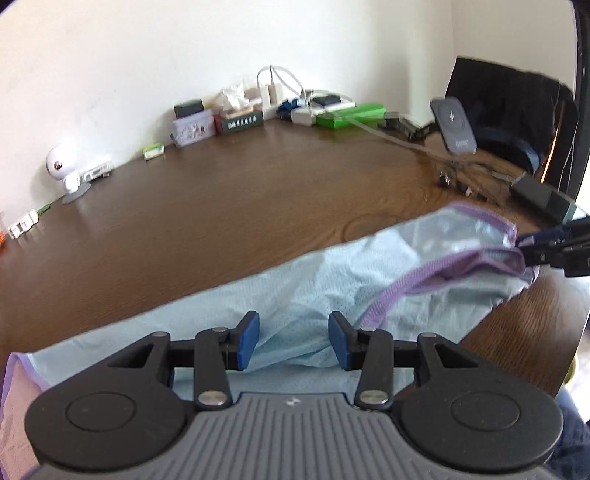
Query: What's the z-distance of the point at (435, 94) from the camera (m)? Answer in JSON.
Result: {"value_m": 0.917}
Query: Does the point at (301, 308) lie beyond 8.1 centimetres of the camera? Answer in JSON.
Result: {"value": true}
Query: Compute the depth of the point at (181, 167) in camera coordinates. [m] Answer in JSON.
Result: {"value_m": 0.450}
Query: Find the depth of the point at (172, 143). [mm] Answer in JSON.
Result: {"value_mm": 615}
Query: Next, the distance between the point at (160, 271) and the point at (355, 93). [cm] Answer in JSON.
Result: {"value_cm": 82.3}
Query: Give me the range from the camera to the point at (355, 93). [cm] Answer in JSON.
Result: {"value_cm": 78.0}
